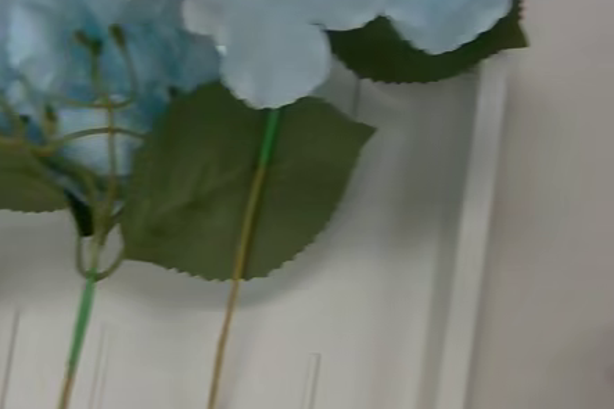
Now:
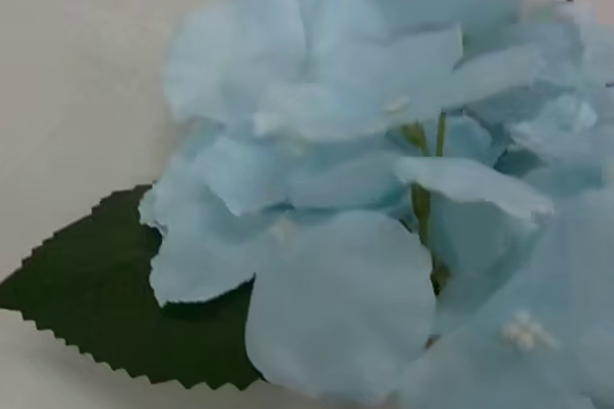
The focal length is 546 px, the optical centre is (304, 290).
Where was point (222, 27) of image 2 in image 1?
out of view
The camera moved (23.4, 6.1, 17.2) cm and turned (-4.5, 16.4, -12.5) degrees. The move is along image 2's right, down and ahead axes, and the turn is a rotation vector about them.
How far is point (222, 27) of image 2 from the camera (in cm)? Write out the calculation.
In image 1: out of view, so can't triangulate
Estimated depth ≈ 13.7 cm
